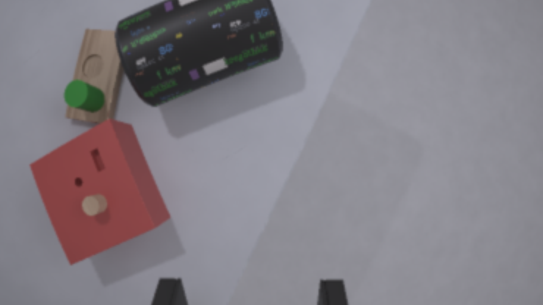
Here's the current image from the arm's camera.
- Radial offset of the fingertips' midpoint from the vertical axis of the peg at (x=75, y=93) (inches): 7.0
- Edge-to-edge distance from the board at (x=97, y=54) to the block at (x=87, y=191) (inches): 0.3
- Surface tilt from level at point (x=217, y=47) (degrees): 39
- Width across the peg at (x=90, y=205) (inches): 0.5
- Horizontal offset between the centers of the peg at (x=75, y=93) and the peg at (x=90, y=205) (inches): 3.4
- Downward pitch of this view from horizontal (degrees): 88
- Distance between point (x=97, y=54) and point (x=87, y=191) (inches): 4.8
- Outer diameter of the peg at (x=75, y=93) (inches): 0.9
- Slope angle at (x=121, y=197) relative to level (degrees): 0
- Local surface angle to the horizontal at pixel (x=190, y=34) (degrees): 15
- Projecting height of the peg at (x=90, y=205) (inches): 0.6
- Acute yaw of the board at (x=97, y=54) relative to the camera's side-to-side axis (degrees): 80
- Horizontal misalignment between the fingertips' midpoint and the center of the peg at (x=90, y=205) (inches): 4.7
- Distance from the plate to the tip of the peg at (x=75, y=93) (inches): 1.3
